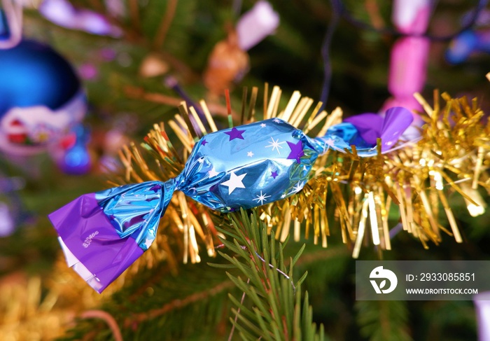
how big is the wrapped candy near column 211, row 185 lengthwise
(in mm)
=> 93 millimetres.
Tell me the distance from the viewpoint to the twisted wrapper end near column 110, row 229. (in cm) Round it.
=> 12 centimetres.
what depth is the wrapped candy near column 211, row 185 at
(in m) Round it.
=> 0.12 metres.
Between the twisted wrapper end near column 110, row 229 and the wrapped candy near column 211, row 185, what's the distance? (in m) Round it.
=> 0.03 metres.
